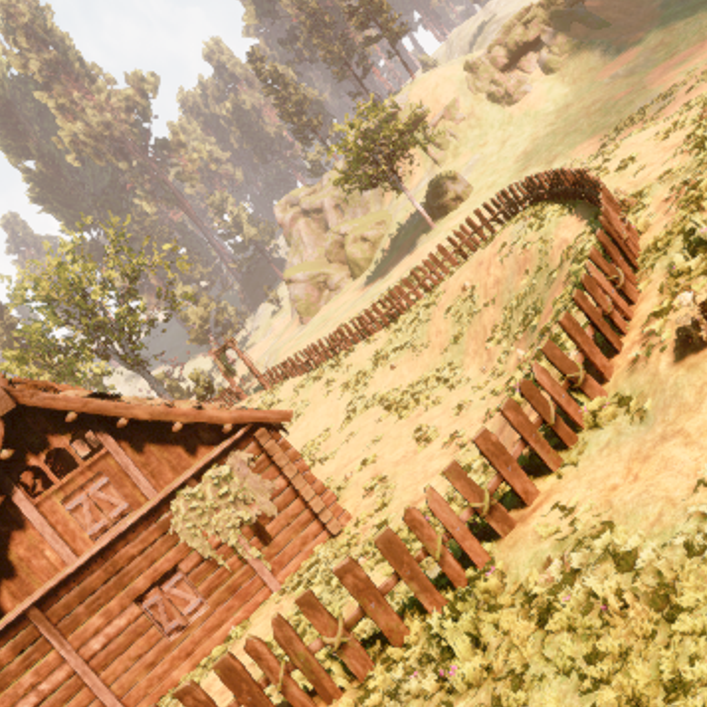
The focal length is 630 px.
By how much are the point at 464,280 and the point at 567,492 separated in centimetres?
1646

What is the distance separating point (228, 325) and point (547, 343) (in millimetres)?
73343

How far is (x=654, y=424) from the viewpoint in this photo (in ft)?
26.1

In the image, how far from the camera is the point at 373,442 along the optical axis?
2194cm

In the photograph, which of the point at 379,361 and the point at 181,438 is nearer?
the point at 181,438

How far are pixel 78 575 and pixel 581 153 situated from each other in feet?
107

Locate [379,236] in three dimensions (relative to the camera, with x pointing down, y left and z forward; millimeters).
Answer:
(-10983, -2583, 57476)

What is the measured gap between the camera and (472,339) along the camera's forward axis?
22.1 m

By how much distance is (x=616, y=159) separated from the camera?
18226mm

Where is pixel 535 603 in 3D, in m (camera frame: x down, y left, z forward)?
(2.59, -1.96, 6.82)

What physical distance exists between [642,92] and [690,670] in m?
38.4

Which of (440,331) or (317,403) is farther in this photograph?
(317,403)

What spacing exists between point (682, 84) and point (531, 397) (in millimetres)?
29730

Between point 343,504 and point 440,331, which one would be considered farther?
point 440,331

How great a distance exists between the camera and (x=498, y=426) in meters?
15.1

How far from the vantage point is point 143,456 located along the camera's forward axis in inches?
640

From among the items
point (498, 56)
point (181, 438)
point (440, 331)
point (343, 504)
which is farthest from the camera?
point (498, 56)

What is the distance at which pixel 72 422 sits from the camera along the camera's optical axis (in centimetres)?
1586

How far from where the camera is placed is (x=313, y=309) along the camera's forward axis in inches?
2435

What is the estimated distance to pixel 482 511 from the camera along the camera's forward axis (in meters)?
8.49

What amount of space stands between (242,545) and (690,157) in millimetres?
14326

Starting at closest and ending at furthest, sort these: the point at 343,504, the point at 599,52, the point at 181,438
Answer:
the point at 181,438 < the point at 343,504 < the point at 599,52

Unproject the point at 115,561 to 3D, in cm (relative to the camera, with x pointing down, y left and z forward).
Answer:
(461, 530, 1566)
